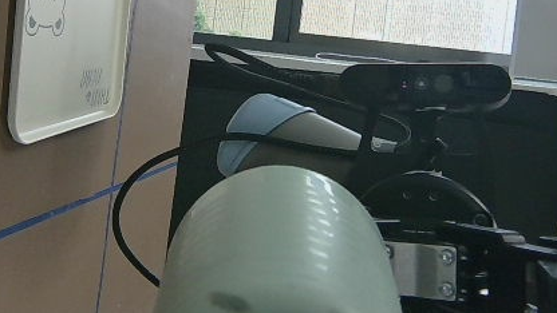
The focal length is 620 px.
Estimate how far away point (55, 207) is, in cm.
79.1
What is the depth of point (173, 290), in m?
0.134
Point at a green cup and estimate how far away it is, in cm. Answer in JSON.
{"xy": [276, 288], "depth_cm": 12.2}
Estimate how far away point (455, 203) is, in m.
0.292
